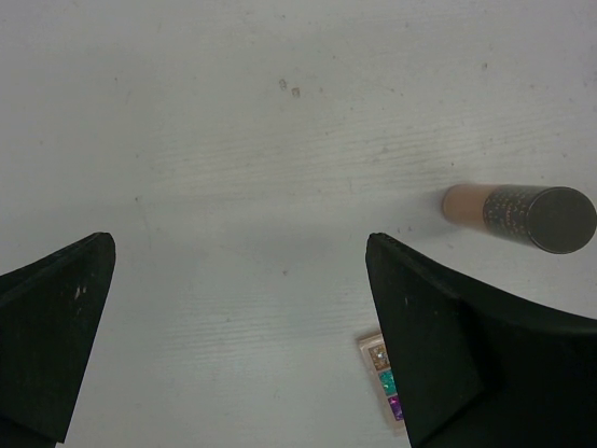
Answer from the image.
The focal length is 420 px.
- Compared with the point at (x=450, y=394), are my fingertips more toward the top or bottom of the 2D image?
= top
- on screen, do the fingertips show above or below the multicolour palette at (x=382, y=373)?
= above
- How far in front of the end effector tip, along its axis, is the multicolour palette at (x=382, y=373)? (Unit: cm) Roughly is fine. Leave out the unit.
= 1
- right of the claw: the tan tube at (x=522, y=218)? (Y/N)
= Y
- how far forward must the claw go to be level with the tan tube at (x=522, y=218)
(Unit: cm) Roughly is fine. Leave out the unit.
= 3
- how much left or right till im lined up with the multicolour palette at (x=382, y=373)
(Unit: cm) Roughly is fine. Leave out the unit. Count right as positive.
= 10
